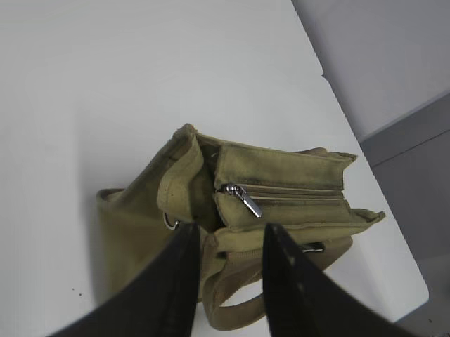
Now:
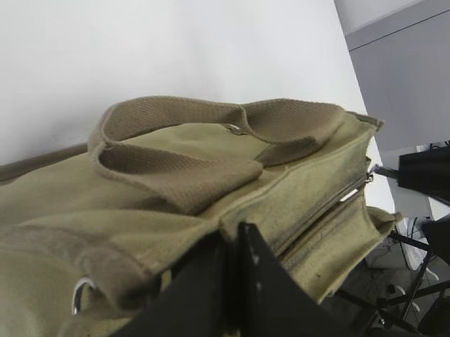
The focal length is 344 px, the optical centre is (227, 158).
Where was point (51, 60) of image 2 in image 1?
[170, 120]
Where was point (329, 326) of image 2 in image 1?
on the gripper
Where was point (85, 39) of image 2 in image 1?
[188, 113]
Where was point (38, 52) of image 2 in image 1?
[165, 115]
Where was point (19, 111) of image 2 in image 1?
[152, 143]
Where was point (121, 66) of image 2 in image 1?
[206, 130]
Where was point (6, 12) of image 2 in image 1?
[152, 94]
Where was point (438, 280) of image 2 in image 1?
out of view
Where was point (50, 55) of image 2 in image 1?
[170, 118]
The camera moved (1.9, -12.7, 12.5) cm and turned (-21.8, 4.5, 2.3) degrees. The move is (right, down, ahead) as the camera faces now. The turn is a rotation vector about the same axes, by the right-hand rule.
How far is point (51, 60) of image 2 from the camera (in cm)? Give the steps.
In image 1: (170, 120)
Lens distortion: small
Without the rotation = (170, 120) rotated by (21.8, -4.5, -2.3) degrees = (128, -24)
Shift in y = -24 − 60 = -84 px
Pixels from centre = -24 − 158 = -182 px
Depth = (focal length × move down − pixels from centre × move ahead) ÷ shift = (344 × (-12.7) − (-182) × 12.5) ÷ (-84) = (-4368.8 − (-2275)) ÷ (-84) = -2093.8 ÷ (-84) = 24.9 cm
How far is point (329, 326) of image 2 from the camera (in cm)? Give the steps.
In image 1: it moves with the camera, so can't triangulate
Depth by eye ≈ 6.4 cm
